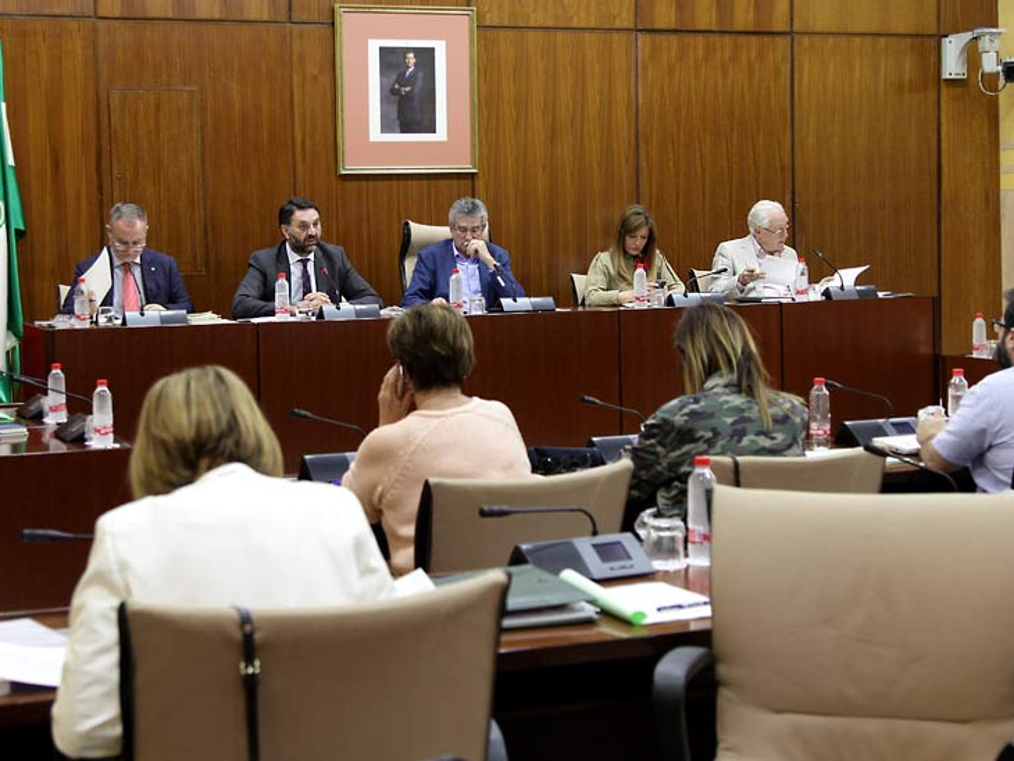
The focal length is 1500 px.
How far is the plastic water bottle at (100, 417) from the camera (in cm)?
478.5
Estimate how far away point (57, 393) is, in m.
5.34
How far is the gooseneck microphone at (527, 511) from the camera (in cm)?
288.7
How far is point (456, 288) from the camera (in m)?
6.61
